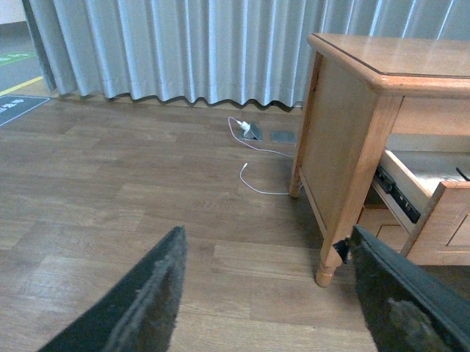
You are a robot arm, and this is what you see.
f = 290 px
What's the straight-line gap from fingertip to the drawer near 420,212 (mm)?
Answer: 392mm
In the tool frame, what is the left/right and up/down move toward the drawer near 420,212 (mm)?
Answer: right: 250mm, down: 171mm
